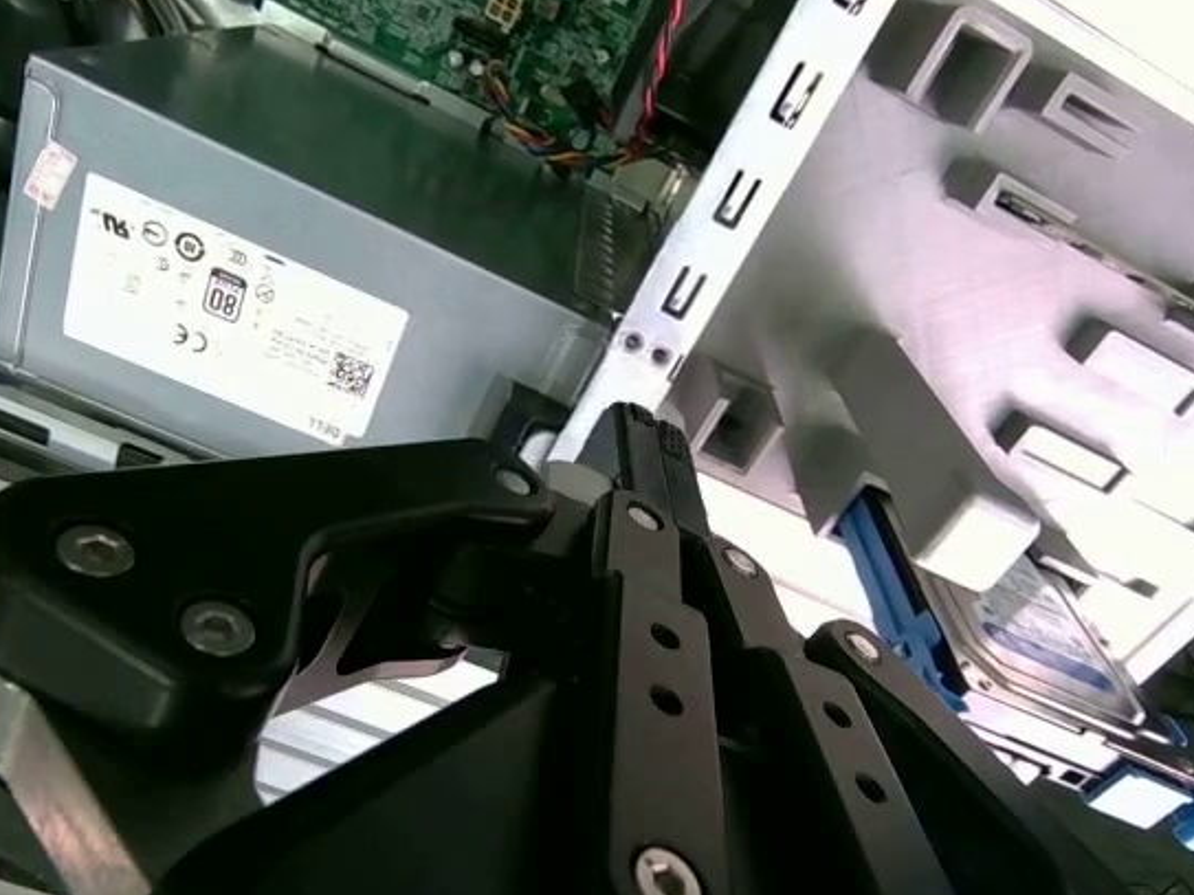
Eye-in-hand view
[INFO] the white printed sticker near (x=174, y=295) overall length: 3 inches
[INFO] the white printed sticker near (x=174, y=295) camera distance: 8 inches
